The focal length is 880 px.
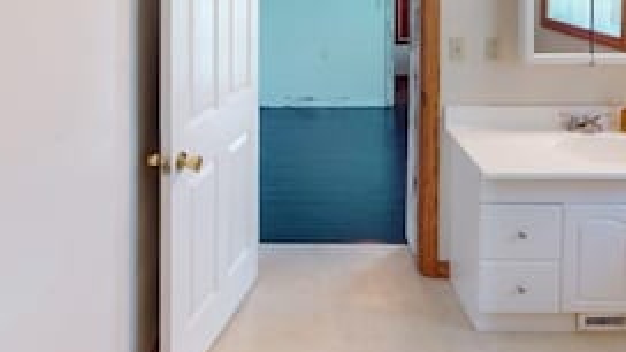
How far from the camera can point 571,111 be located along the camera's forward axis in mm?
3833

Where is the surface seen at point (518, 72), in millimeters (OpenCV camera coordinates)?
(909, -459, 3840)

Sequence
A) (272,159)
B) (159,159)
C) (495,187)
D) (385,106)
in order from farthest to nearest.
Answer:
1. (385,106)
2. (272,159)
3. (495,187)
4. (159,159)

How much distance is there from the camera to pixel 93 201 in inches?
87.4

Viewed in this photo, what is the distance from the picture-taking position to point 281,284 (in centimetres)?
386

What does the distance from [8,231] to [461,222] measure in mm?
2318

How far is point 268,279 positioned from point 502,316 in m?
1.10

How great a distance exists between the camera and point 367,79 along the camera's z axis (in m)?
10.4

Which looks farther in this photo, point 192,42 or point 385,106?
point 385,106

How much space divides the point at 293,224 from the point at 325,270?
92 cm

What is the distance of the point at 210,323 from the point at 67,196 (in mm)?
1178

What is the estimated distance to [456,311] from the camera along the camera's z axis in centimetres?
354

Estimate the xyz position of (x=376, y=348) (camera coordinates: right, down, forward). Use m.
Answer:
(0.22, 0.60, 3.15)

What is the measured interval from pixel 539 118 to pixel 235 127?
1404mm

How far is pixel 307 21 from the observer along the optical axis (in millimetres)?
10194

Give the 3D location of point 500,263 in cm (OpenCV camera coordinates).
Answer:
(68, 31, 323)

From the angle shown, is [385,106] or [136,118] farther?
[385,106]

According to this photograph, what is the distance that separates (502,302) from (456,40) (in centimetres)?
119

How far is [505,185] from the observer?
3.18 metres

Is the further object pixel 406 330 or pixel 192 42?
pixel 406 330

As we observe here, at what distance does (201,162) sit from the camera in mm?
2778

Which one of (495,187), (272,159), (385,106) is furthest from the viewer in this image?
(385,106)

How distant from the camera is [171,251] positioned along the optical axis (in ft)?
8.58
